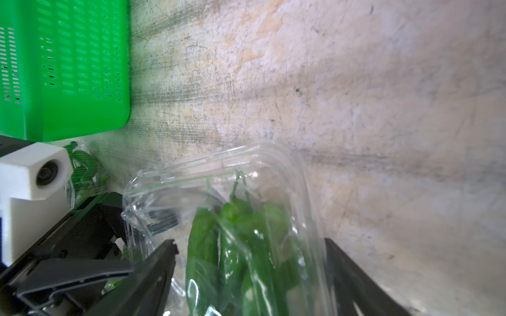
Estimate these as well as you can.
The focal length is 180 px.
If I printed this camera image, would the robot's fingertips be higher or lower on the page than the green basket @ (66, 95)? Lower.
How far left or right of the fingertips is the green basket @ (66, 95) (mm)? Left 180 mm.
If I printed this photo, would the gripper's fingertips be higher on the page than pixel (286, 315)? Yes.
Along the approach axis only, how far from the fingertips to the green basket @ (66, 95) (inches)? 4.5 in.
